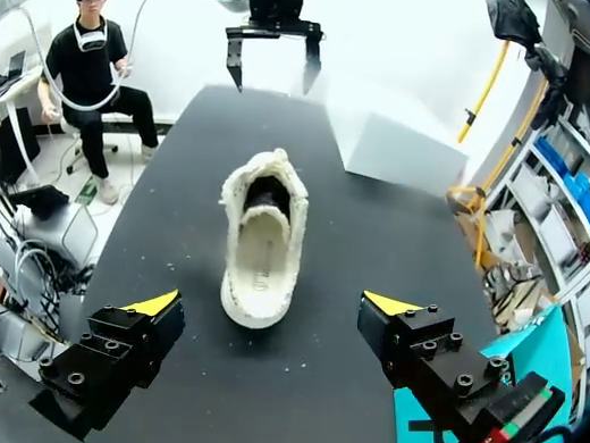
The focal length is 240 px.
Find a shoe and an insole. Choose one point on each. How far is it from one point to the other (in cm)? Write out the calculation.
Shoe: at (263, 193), depth ≈ 28.6 cm
Insole: at (261, 255), depth ≈ 28.1 cm
Offset in the image plane ≈ 7.3 cm
Depth offset = 28.6 - 28.1 = 0.5 cm
Total distance = √(offset in the image plane² + depth offset²) = √(7.3² + 0.5²) = 7.3 cm
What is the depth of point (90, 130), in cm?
87.5
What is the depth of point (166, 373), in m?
0.186
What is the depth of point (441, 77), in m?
1.245
